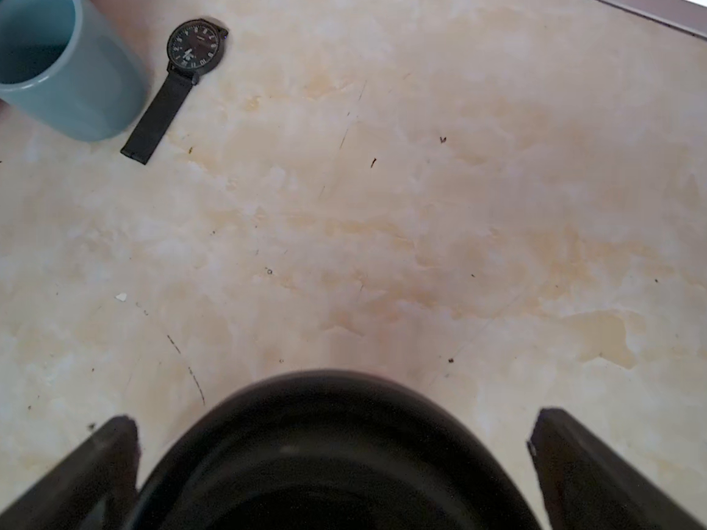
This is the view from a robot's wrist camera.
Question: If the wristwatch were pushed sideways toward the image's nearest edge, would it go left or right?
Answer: left

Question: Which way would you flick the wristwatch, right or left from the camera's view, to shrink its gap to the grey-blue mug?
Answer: left

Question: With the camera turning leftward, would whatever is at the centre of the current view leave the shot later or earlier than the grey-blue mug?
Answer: earlier

